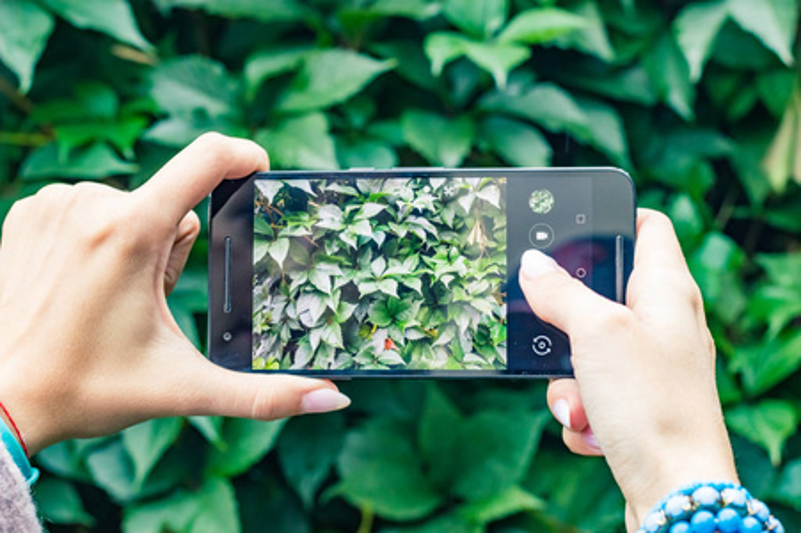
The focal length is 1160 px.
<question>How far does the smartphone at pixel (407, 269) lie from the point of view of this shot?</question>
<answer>The smartphone at pixel (407, 269) sits about 46.0 cm away.</answer>
